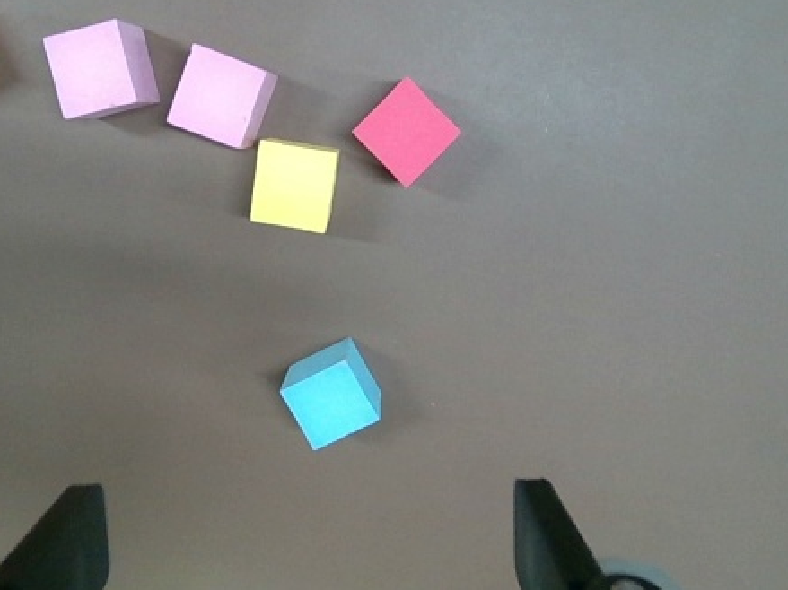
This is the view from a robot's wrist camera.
1. Suppose a fan blew on the pink block @ 223,92 from the side that faces the centre of the picture. Which way would it get pushed, left or right?
Left.
2. Which vertical edge of the frame is the closest one to the pink block @ 223,92, right or left?
Left.
